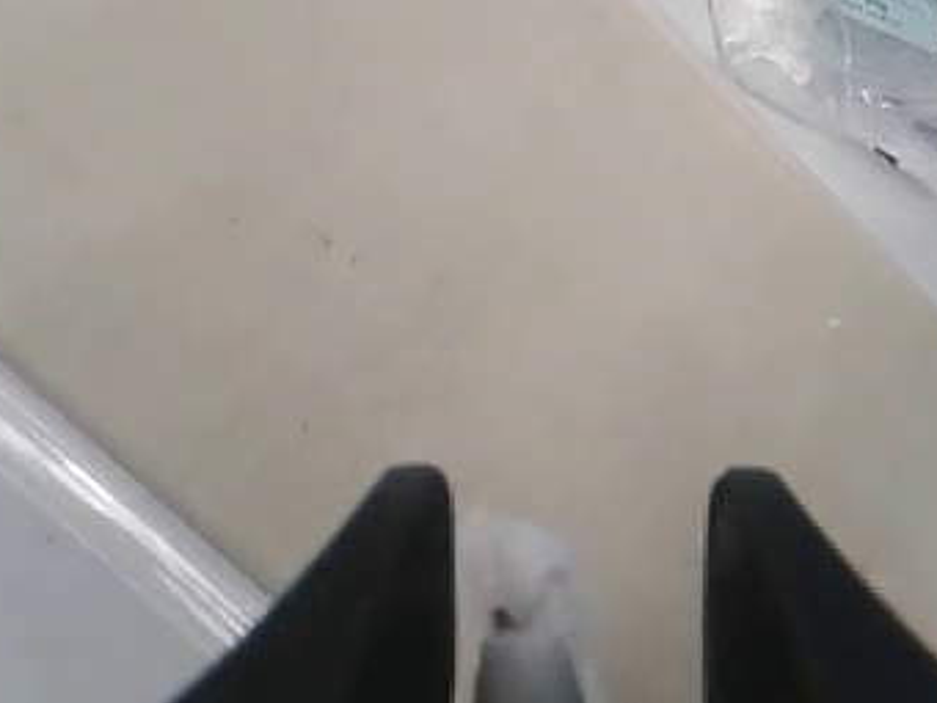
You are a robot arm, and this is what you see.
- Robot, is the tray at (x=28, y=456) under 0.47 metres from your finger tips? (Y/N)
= Y.
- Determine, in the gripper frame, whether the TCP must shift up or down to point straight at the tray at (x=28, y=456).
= Down.
